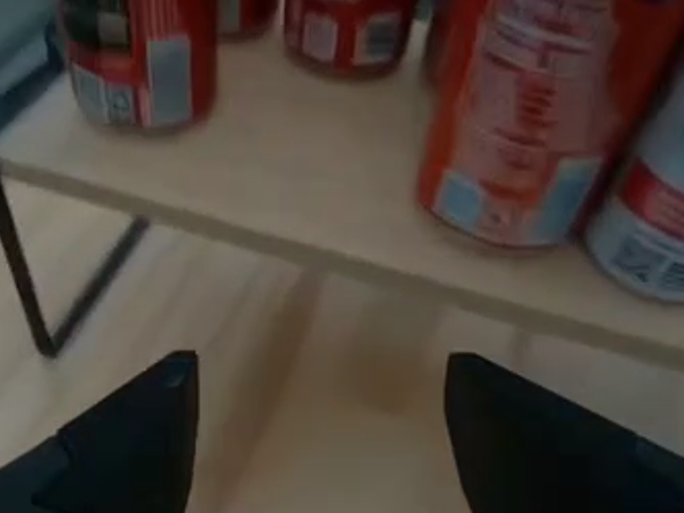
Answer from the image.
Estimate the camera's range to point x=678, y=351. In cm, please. 24.4 cm
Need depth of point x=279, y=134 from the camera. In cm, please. 30.1 cm
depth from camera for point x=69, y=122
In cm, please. 28.7 cm
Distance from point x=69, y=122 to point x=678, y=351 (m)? 0.259 m
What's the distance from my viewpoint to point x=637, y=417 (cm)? 39.4 cm
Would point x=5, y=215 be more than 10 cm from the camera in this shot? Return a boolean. true
